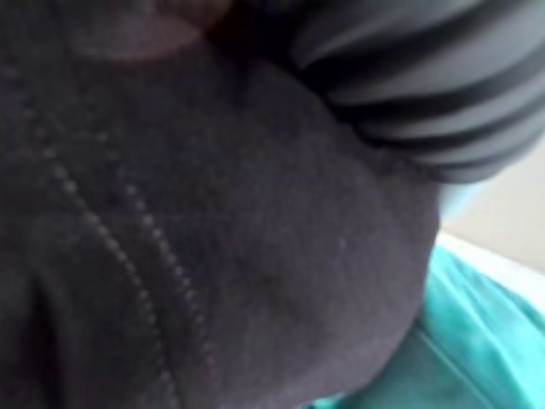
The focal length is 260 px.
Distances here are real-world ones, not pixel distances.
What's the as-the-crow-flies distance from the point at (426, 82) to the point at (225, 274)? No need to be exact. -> about 7 centimetres
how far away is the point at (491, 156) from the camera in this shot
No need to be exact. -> about 8 centimetres
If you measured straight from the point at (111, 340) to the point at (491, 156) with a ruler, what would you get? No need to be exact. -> about 11 centimetres
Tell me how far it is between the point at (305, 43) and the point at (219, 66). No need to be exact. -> about 2 centimetres
